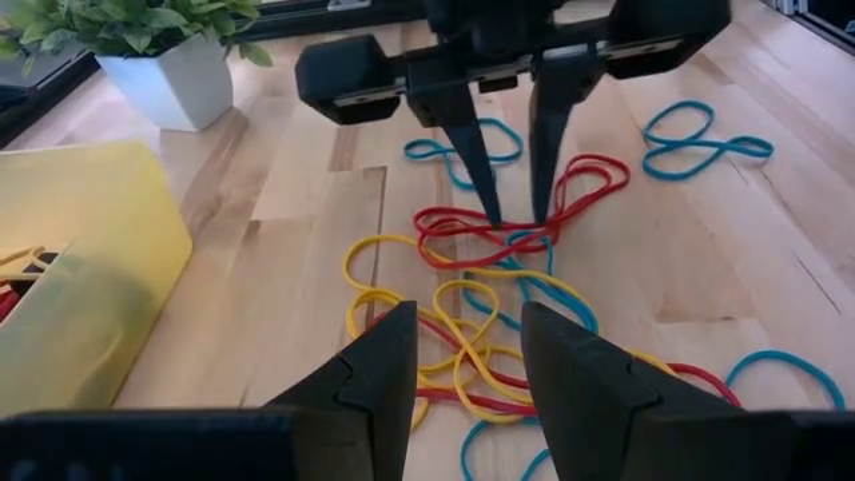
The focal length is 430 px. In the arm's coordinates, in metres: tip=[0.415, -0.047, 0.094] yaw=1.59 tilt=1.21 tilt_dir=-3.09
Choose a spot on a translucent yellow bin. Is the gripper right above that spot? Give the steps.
Translucent yellow bin: at (87, 202)
Spot straight below the gripper: (477, 457)
Gap right in the picture ≈ -0.219 m
Gap up in the picture ≈ 0.138 m
Picture right, in the arm's axes = (cos(yaw), sin(yaw)) = (cos(1.59), sin(1.59)) = (-0.019, 1.000)
Picture up, in the arm's axes = (-sin(yaw), cos(yaw)) = (-1.000, -0.019)
Move = gap right * picture right + gap up * picture up = -0.219 * (-0.019, 1.000) + 0.138 * (-1.000, -0.019) = (-0.134, -0.222) m
New position = tip + move = (0.415, -0.047) + (-0.134, -0.222) = (0.281, -0.269) m
Distance to move = sqrt((-0.134)^2 + (-0.222)^2) = 0.259 m
Lined up (within 0.02 m)? 0.259 >= 0.02, so no
